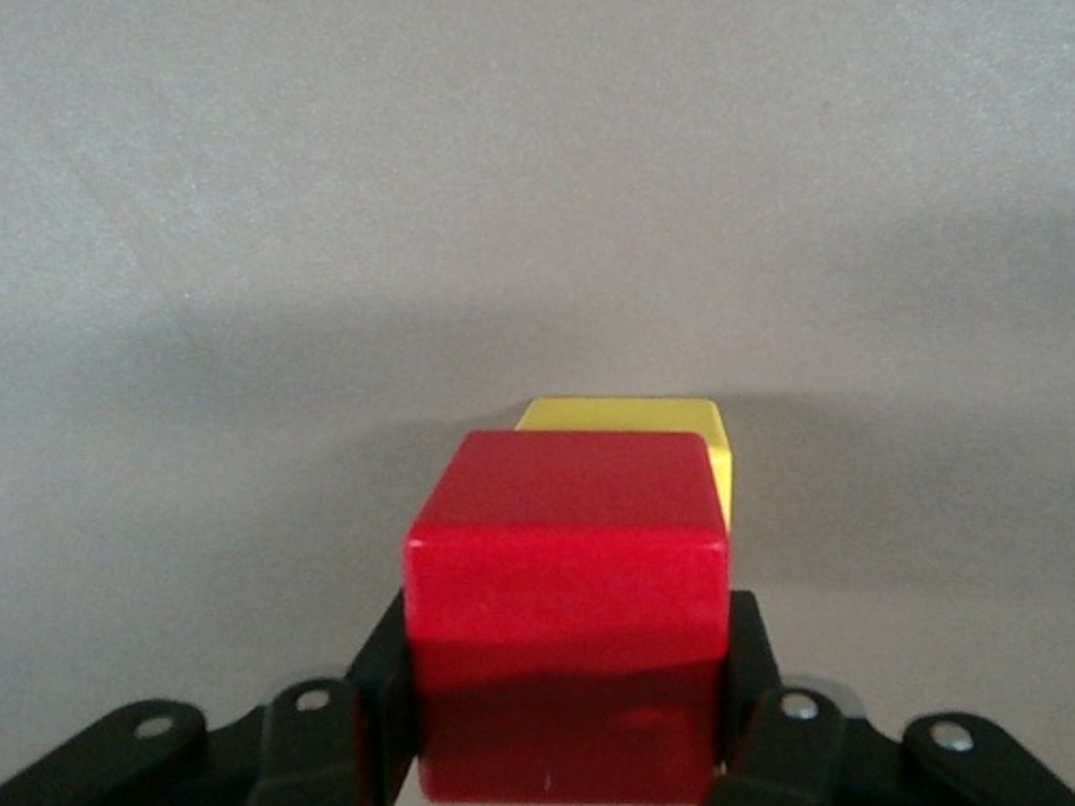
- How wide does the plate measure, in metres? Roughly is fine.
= Not visible
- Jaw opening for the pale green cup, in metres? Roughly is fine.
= Not visible
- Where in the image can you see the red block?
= column 564, row 608
